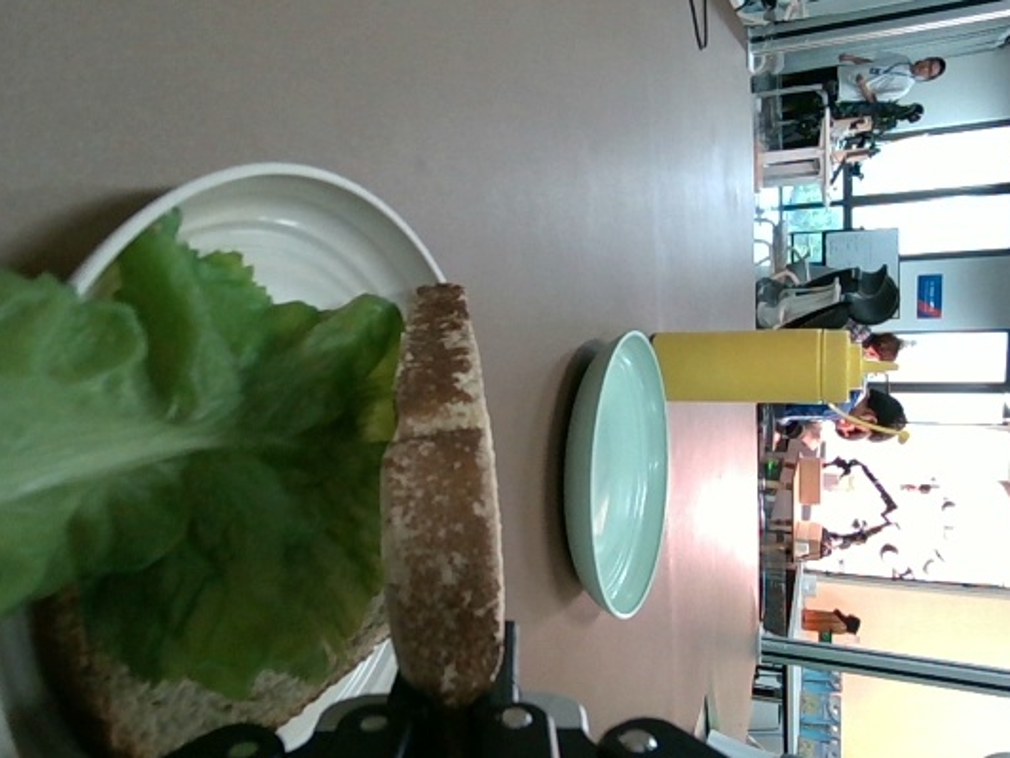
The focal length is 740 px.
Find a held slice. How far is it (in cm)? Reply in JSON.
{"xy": [443, 494], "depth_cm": 12.9}
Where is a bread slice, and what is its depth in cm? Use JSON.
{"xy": [147, 730], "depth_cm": 17.0}
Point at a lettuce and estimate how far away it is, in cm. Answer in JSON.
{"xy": [147, 475], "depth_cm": 14.6}
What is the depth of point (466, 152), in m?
0.350
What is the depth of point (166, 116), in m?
0.196
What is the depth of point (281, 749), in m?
0.112
